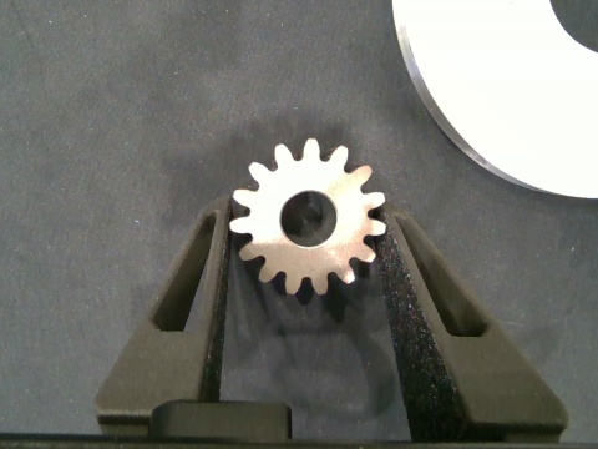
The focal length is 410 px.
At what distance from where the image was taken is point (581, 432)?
6.28 inches

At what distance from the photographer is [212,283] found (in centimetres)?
8.4

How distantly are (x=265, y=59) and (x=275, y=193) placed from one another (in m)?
0.046

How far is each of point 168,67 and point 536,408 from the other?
122 millimetres

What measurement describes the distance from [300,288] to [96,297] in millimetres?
67

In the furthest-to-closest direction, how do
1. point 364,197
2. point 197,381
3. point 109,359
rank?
point 109,359 > point 364,197 > point 197,381

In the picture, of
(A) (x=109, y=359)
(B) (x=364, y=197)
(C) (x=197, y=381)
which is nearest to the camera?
(C) (x=197, y=381)

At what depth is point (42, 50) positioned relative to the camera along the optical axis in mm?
114

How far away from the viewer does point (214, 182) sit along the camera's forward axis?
127 mm

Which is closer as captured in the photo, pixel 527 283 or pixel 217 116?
pixel 217 116

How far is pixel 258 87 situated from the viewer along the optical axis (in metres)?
0.125

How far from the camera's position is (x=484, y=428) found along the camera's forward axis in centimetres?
6.5

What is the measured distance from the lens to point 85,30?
0.115 meters

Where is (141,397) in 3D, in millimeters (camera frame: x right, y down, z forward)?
(-26, 28, 63)

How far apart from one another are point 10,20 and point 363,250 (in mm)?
122

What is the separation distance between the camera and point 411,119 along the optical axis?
0.132 m

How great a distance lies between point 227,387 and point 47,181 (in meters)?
0.090

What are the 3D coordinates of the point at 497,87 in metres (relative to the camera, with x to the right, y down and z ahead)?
(0.059, -0.041, 0.125)

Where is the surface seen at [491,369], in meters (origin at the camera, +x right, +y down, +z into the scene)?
(0.033, 0.025, 0.073)

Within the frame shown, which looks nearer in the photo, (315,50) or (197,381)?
(197,381)

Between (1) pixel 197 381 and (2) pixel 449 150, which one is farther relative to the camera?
(2) pixel 449 150

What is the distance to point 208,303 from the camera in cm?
7.9

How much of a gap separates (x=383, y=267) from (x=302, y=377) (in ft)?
0.174
